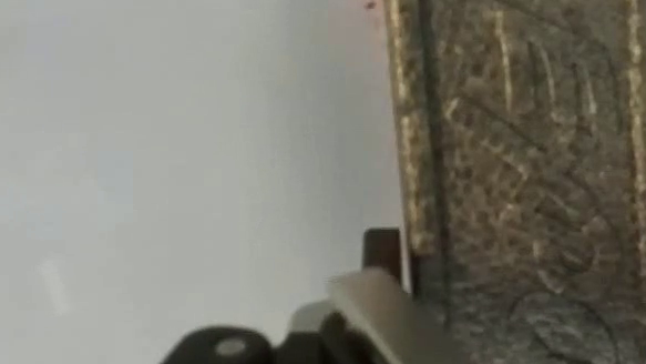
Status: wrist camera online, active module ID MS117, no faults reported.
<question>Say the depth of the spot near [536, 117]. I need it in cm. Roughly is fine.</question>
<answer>15 cm</answer>
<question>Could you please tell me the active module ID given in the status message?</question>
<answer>MS117</answer>
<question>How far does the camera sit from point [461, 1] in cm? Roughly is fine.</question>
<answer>15 cm</answer>
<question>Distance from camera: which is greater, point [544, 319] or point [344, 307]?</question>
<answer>Point [544, 319]</answer>
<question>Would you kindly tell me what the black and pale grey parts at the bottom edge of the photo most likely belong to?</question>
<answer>The gripper</answer>
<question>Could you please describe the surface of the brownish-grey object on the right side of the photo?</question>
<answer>It has a rough, mottled texture with raised line-like markings.</answer>
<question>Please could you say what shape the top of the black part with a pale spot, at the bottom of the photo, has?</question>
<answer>Rounded</answer>
